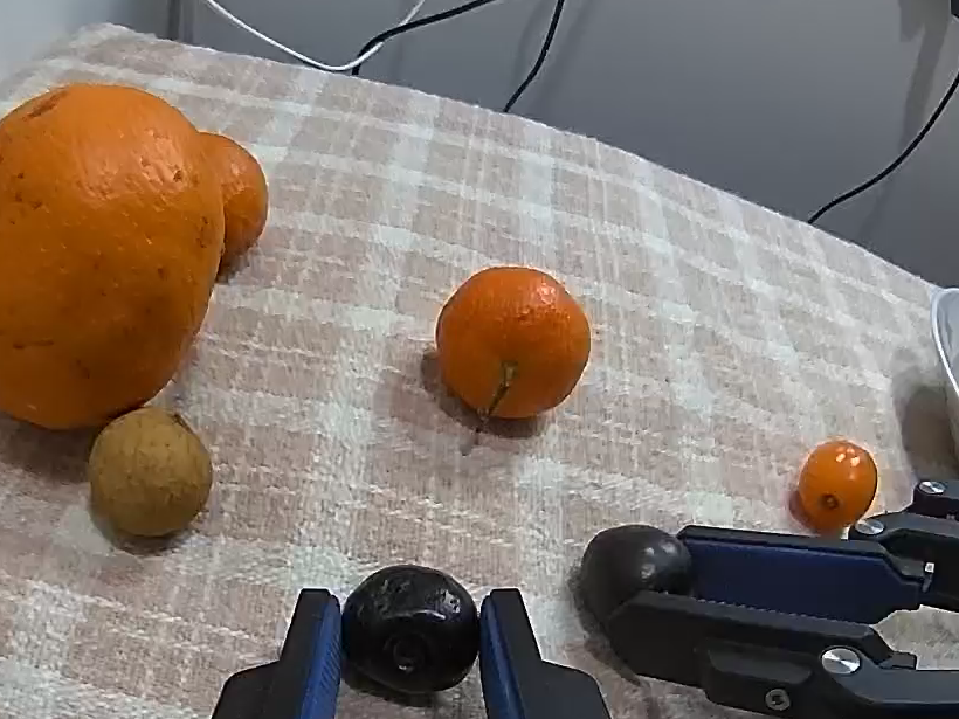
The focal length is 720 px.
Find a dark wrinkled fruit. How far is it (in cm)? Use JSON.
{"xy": [408, 622], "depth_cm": 12.0}
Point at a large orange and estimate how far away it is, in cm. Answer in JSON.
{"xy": [76, 248], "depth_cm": 11.2}
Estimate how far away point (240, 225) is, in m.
0.18
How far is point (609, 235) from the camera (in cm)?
24.9
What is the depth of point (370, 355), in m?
0.18
